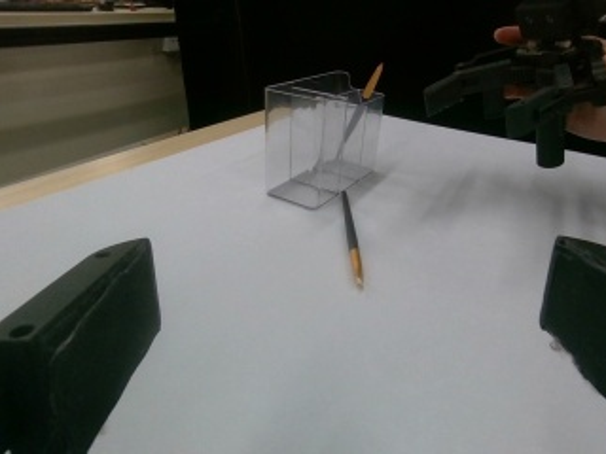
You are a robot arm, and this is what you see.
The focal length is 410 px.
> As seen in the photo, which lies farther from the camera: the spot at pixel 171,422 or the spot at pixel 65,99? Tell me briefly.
The spot at pixel 65,99 sits farther back.
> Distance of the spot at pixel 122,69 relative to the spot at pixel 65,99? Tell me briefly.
That's roughly 9.7 inches.
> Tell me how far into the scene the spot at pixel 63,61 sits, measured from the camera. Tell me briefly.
Around 54.4 inches.
